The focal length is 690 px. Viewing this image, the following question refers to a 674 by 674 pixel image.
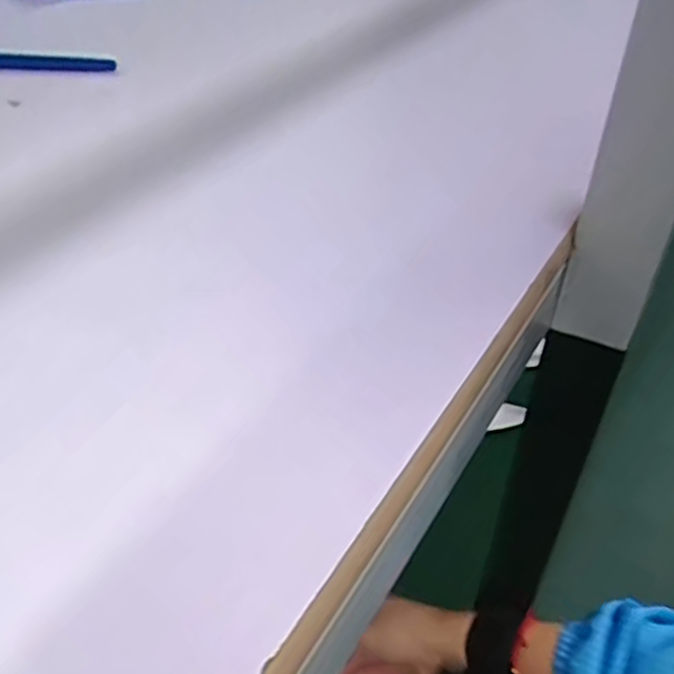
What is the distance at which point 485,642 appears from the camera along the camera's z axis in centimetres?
48.8

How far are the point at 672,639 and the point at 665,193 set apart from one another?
0.264 metres

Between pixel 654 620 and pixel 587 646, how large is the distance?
0.045 metres

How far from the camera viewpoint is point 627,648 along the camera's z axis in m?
0.392

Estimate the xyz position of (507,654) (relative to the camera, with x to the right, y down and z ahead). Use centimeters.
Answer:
(12.3, 22.7, 47.6)

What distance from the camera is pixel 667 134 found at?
10.61 inches

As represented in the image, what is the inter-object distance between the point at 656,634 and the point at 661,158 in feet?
0.927

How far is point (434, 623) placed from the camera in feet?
1.669

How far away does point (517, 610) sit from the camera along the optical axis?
48.9 cm

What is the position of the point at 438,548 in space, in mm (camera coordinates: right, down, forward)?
(88, 183, 581)

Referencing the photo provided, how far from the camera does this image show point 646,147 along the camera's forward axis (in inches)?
11.10

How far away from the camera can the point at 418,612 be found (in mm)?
527

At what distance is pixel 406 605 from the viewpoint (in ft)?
1.781

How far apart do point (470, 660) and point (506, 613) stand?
0.043 m

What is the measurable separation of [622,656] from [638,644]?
0.013 metres

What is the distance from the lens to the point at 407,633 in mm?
508

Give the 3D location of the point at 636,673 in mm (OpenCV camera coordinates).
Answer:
(175, 196, 385)
